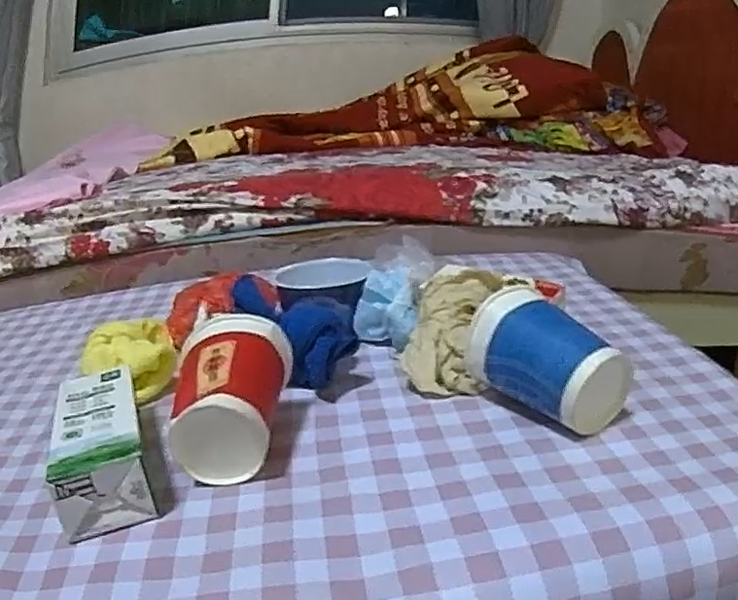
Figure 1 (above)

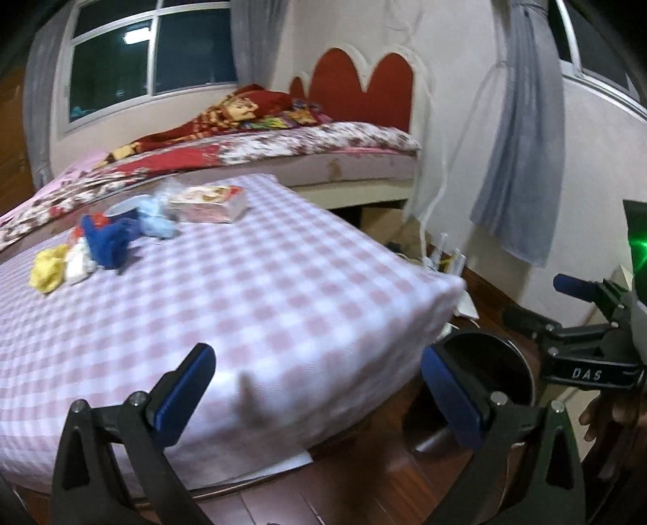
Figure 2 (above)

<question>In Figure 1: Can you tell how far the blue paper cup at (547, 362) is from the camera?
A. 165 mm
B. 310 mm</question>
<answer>B</answer>
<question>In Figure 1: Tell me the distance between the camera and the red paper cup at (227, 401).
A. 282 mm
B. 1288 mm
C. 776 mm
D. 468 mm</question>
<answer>A</answer>
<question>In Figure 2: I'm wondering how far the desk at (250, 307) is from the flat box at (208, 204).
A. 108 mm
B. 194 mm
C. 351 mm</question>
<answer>B</answer>
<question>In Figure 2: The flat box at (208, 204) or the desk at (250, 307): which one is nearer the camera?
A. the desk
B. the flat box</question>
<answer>A</answer>
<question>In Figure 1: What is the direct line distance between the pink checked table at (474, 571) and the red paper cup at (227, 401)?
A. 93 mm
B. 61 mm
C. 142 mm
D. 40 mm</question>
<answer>C</answer>
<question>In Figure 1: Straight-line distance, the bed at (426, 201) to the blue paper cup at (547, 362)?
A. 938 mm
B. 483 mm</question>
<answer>B</answer>
